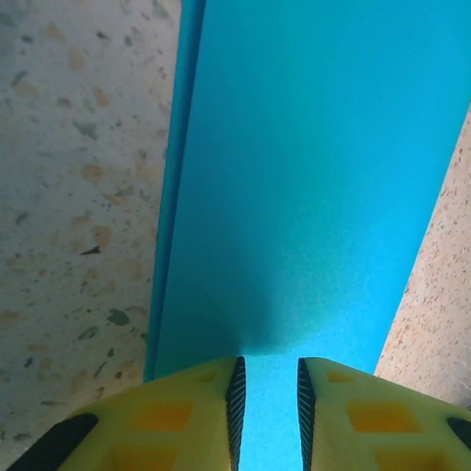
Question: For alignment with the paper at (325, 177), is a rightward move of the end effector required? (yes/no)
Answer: Yes

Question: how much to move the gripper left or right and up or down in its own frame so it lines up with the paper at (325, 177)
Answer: Move 0.5 inches to the right and 1.7 inches up.

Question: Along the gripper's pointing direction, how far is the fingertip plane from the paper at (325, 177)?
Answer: The paper at (325, 177) is 1.0 inches ahead.

